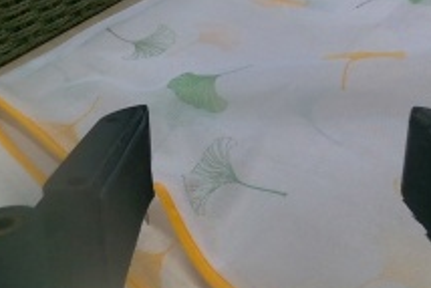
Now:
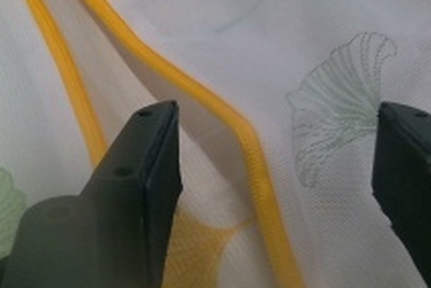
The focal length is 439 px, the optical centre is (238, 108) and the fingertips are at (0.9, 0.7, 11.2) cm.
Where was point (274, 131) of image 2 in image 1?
[177, 191]
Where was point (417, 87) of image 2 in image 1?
[250, 158]
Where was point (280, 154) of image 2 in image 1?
[182, 201]
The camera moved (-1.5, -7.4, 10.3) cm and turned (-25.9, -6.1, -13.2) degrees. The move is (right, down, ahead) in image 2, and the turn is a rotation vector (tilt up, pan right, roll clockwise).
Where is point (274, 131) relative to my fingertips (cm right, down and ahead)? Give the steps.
In image 1: (177, 191)
Lens distortion: small
Corrected for the turn = (177, 191) rotated by (25.9, 6.1, 13.2) degrees = (229, -21)
Shift in y = -21 − 131 = -152 px
Pixels from centre = -21 − 108 = -129 px
Depth = (focal length × move down − pixels from centre × move ahead) ÷ shift = (439 × (-7.4) − (-129) × 10.3) ÷ (-152) = (-3248.6 − (-1328.7)) ÷ (-152) = -1919.9 ÷ (-152) = 12.6 cm
Right of the camera = (x − centre x) × depth ÷ focal length = (274 − 238) × 12.6 ÷ 439 = 1.0 cm
Down from the camera = (y − centre y) × depth ÷ focal length = (131 − 108) × 12.6 ÷ 439 = 0.7 cm
From the fingertips = (right, down, depth) − fingertips = (1.0, 0.7, 12.6) − (0.9, 0.7, 11.2) = (0.1, 0.0, 1.4) cm
Between the fingers? maybe
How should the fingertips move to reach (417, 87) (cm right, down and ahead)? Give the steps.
In image 1: (250, 158)
Lens distortion: small
Corrected for the turn = (250, 158) rotated by (25.9, 6.1, 13.2) degrees = (311, -38)
Shift in y = -38 − 87 = -125 px
Pixels from centre = -38 − 108 = -146 px
Depth = (focal length × move down − pixels from centre × move ahead) ÷ shift = (439 × (-7.4) − (-146) × 10.3) ÷ (-125) = (-3248.6 − (-1503.8)) ÷ (-125) = -1744.8 ÷ (-125) = 14.0 cm
Right of the camera = (x − centre x) × depth ÷ focal length = (417 − 238) × 14.0 ÷ 439 = 5.7 cm
Down from the camera = (y − centre y) × depth ÷ focal length = (87 − 108) × 14.0 ÷ 439 = -0.7 cm
From the fingertips = (right, down, depth) − fingertips = (5.7, -0.7, 14.0) − (0.9, 0.7, 11.2) = (4.8, -1.4, 2.8) cm
Between the fingers? no
